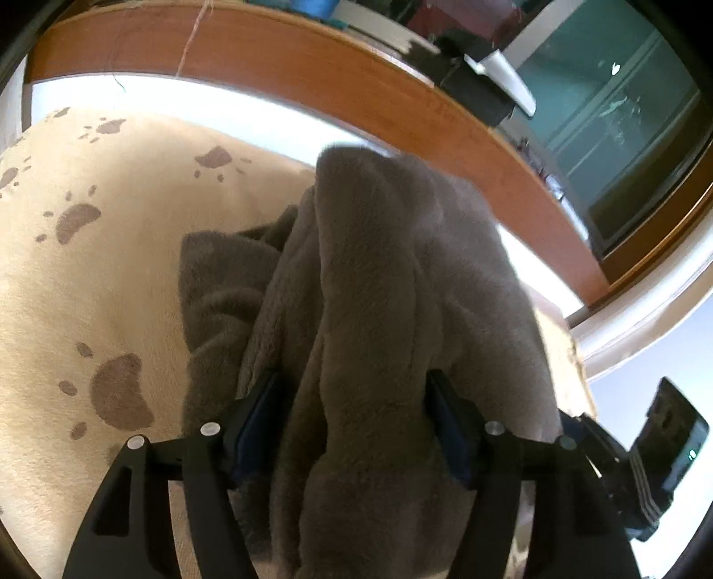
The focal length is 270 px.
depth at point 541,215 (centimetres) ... 37.0
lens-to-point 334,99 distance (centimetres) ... 24.1
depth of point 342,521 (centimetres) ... 7.1
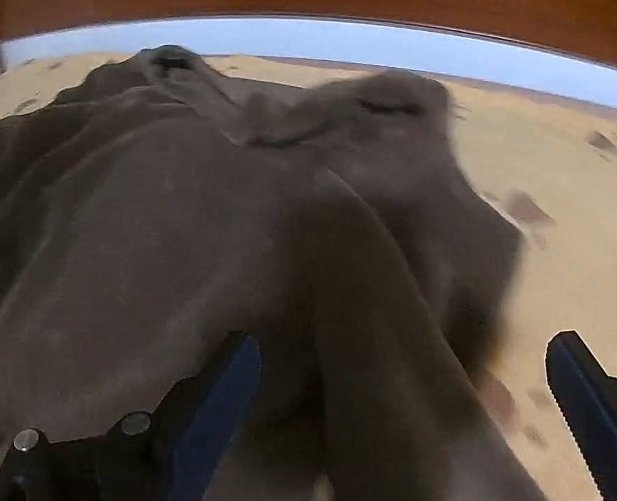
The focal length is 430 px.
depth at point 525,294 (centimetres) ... 23.3
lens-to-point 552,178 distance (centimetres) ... 31.1
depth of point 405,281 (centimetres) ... 21.5
